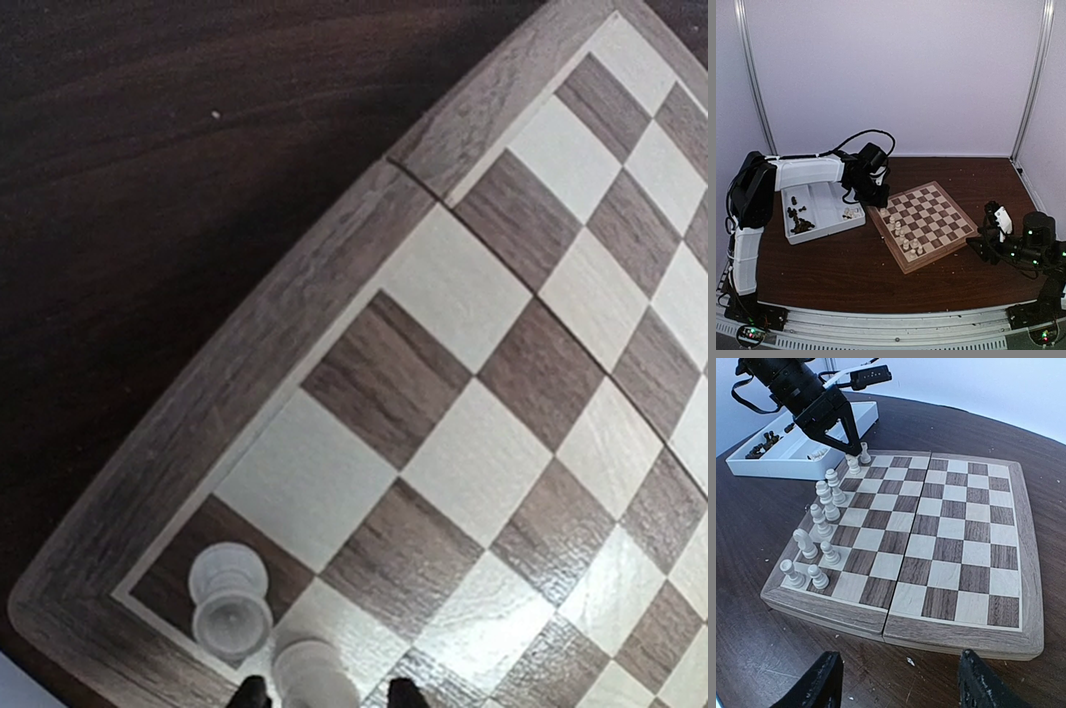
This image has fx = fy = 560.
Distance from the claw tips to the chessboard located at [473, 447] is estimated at 6.8 cm.
